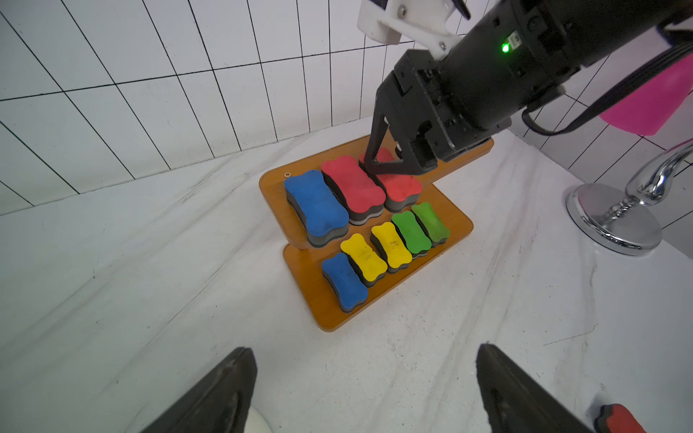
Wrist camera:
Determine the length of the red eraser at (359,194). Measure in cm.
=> 7 centimeters
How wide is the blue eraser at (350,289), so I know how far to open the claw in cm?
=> 4 centimeters
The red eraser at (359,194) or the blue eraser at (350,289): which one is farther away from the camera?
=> the blue eraser
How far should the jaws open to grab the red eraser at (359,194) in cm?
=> 4 centimeters
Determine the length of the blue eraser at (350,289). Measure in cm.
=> 7 centimeters
